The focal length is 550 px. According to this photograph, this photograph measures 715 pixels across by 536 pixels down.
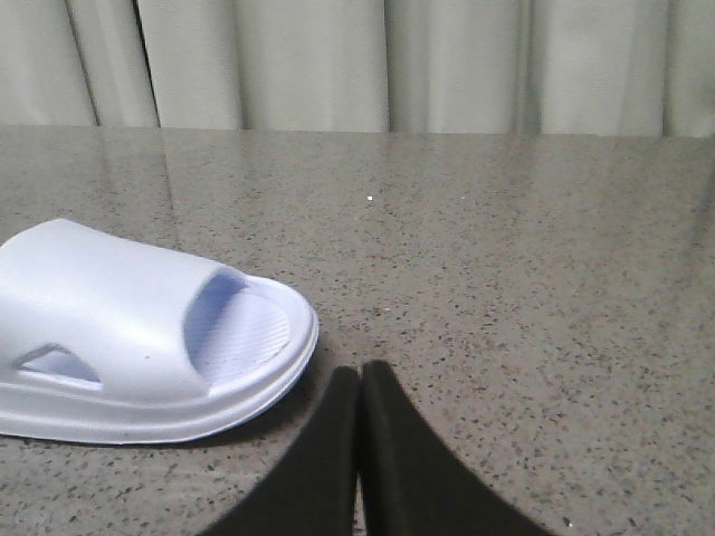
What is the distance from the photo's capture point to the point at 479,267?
330 mm

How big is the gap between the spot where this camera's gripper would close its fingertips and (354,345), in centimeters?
14.5

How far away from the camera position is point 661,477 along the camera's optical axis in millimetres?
191

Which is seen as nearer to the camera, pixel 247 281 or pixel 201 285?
pixel 201 285

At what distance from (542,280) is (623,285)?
44mm

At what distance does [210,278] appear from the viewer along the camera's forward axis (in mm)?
241

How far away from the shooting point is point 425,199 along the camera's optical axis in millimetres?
432

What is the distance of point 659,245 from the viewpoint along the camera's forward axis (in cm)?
35.5

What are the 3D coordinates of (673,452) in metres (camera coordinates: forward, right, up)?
(0.201, 0.113, -0.071)

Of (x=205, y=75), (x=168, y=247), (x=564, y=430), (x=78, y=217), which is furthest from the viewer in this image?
(x=205, y=75)

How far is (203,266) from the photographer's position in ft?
0.814

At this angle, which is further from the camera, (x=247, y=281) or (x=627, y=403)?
(x=247, y=281)

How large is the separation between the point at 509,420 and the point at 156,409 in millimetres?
133

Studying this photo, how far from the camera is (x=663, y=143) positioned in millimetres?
571

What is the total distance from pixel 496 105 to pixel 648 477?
483 mm

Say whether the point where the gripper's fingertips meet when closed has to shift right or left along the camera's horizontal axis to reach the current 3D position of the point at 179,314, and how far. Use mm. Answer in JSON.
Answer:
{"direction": "left", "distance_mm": 71}

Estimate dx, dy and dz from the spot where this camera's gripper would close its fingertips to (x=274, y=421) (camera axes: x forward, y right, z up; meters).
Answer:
(0.101, -0.036, -0.034)

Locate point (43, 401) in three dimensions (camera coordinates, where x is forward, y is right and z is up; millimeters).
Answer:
(202, -117, -53)

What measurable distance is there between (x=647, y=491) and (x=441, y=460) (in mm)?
147

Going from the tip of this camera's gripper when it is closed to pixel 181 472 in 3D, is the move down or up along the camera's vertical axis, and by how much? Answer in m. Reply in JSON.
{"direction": "down", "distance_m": 0.045}

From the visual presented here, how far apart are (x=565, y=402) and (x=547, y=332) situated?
5.1 cm

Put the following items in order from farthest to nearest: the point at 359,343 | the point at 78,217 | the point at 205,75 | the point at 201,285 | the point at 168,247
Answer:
the point at 205,75
the point at 78,217
the point at 168,247
the point at 359,343
the point at 201,285

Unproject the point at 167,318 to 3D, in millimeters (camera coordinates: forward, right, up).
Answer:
(207, -74, -24)

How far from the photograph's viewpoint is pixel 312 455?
7.9cm

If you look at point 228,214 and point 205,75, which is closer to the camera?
point 228,214

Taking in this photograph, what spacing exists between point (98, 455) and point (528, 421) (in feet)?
0.534

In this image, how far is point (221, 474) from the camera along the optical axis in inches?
7.68
